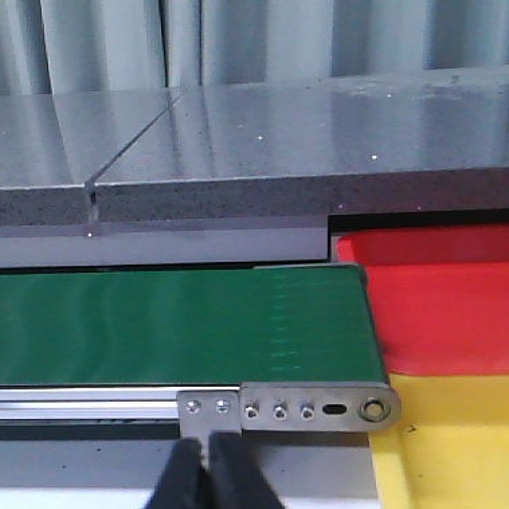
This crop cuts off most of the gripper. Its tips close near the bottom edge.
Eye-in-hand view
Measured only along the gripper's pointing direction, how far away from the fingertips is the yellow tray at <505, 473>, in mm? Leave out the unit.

212

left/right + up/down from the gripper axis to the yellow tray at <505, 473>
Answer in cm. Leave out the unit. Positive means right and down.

(16.2, 14.2)

